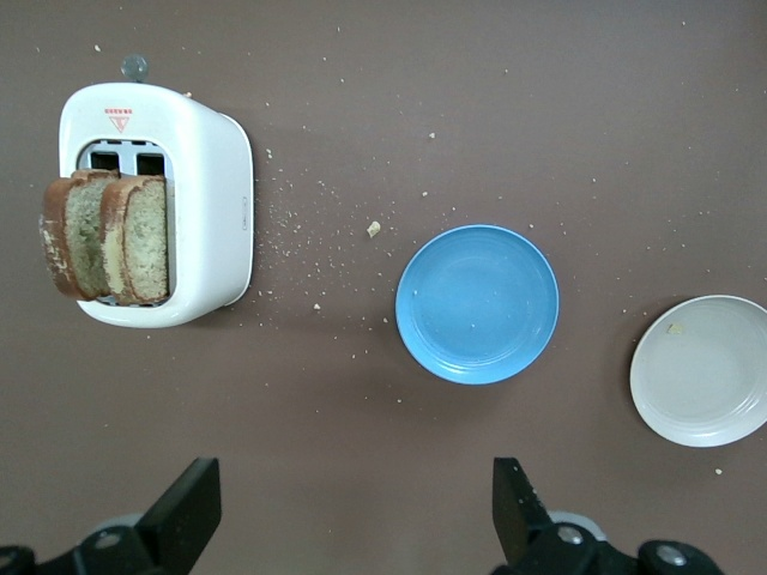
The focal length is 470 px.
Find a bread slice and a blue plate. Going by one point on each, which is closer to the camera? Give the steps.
Bread slice: pixel (134, 230), depth: about 37.5 cm
Blue plate: pixel (477, 296), depth: about 58.1 cm
Compare the depths: 37.5 < 58.1
Closer to the camera: bread slice
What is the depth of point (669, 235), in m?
0.568
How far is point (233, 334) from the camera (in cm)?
60.2
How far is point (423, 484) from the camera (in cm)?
63.1
